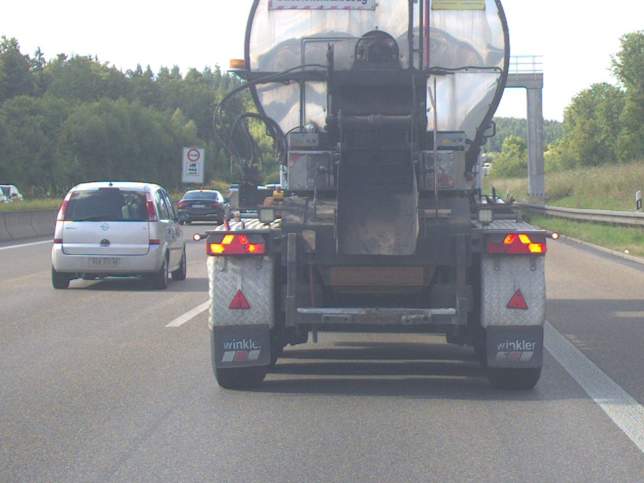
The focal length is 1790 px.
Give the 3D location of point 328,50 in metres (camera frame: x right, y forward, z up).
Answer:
(0.05, 13.20, 1.40)

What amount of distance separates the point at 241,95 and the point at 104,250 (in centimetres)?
1285

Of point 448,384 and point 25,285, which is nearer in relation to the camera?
point 448,384

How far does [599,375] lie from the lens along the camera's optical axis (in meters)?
14.4

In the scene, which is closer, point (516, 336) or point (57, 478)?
point (57, 478)

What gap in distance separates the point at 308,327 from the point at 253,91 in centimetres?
176

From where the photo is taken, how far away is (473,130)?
521 inches

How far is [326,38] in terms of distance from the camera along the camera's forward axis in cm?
1322

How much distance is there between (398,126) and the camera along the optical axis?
12955 millimetres

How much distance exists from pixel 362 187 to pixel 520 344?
1629mm

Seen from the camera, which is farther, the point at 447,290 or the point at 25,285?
the point at 25,285

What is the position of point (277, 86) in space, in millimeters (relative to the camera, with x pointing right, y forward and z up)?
(-325, 13175, 1133)

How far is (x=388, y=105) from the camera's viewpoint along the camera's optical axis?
13198 millimetres

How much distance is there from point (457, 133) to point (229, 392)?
2.54 meters

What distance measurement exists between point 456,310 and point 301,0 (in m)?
2.56

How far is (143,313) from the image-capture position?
21.4 metres

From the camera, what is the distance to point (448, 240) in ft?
41.1

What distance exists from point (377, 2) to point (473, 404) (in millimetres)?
3067

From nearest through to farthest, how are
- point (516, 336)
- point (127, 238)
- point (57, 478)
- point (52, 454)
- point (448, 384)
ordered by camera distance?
point (57, 478), point (52, 454), point (516, 336), point (448, 384), point (127, 238)

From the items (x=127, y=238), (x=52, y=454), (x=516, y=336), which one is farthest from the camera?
(x=127, y=238)

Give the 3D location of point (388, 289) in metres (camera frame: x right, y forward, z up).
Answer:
(0.47, 12.71, -0.34)

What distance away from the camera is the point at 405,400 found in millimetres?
12526

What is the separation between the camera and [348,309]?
47.2ft
